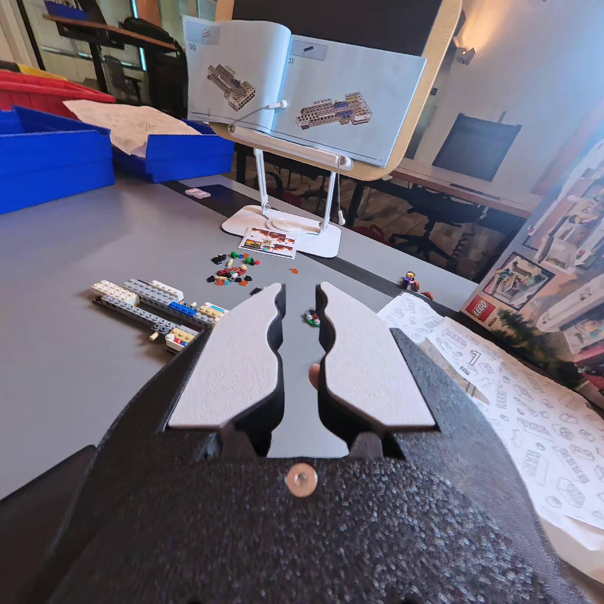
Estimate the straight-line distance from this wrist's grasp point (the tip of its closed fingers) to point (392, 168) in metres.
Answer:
0.32

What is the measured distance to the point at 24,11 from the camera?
8.892ft

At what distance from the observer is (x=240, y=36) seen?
1.200 feet

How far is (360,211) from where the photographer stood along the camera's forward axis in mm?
2372

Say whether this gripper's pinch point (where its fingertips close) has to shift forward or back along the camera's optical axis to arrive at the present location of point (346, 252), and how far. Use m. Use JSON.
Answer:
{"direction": "forward", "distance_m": 0.354}

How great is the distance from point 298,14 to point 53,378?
51.8 cm

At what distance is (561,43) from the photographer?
354.2 cm

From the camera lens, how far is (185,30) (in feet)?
1.27

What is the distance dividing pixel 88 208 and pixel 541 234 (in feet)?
2.24

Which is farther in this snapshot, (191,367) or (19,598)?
(19,598)

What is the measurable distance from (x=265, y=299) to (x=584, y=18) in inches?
244.24

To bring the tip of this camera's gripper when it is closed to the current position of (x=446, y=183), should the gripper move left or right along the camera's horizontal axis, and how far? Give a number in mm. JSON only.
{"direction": "right", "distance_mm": 813}

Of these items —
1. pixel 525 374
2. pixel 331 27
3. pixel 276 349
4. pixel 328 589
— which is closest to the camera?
pixel 328 589

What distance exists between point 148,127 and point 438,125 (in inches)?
238.22

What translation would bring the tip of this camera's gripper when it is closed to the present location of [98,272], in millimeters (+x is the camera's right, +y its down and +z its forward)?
(-257, -29, 176)

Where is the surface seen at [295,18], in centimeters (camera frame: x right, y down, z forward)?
(-0.9, -39.1, 35.0)

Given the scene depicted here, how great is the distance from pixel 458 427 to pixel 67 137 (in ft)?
2.09

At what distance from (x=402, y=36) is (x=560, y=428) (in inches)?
19.11

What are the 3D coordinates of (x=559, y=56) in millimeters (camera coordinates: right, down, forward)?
(3636, -3463, 3574)

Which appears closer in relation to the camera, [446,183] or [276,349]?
[276,349]

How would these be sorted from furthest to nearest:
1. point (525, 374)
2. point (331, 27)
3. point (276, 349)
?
point (331, 27), point (525, 374), point (276, 349)

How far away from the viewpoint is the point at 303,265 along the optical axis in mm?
429

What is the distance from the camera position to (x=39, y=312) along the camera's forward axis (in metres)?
0.26

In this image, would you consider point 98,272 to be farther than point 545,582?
Yes

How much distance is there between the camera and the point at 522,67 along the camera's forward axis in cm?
387.6

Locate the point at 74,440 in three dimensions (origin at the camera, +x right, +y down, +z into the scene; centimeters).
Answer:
(-16.1, 9.8, 17.9)

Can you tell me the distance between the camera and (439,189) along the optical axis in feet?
4.44
